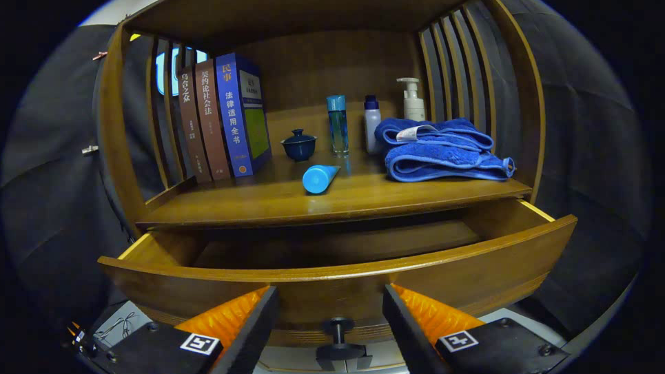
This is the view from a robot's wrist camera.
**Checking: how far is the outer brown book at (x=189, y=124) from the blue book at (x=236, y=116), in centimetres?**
9.6 centimetres

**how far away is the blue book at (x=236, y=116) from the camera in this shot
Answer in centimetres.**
35.7 centimetres

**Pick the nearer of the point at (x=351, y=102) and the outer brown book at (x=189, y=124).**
the outer brown book at (x=189, y=124)

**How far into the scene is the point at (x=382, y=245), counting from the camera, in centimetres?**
29.5 centimetres

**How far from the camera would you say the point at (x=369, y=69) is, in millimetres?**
463 millimetres

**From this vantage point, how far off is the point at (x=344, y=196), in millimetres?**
252 millimetres

